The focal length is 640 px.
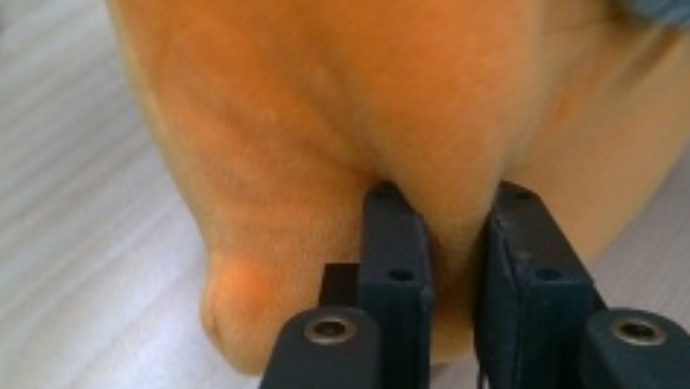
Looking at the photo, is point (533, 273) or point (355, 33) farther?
point (355, 33)

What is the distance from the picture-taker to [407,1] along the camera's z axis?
9.5cm

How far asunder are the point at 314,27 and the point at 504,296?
5.2 centimetres

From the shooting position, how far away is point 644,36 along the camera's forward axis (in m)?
0.12

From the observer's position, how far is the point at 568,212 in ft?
0.44

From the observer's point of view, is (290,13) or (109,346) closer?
(290,13)

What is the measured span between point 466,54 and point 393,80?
12mm

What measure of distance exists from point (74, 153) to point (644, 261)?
15.5cm

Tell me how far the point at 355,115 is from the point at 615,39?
0.05 m

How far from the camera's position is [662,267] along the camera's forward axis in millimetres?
154

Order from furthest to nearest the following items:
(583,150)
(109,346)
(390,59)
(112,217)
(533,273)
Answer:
(112,217) → (109,346) → (583,150) → (390,59) → (533,273)

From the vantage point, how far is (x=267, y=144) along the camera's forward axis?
0.11 m

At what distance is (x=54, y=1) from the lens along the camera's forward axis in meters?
0.22

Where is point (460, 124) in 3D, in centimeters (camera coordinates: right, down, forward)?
(1.6, -1.0, 8.9)

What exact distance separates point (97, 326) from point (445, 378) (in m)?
0.08

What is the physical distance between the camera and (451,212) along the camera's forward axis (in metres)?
0.09

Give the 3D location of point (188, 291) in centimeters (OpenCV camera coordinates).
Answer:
(-3.7, 2.3, 15.5)

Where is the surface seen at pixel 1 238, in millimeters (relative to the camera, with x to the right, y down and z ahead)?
(-86, 11, 165)

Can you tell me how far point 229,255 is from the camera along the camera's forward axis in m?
0.11

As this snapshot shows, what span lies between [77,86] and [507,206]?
14.9cm

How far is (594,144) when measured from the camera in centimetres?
12.0

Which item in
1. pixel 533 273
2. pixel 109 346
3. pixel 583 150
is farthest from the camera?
pixel 109 346

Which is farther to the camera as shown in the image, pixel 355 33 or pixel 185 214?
pixel 185 214
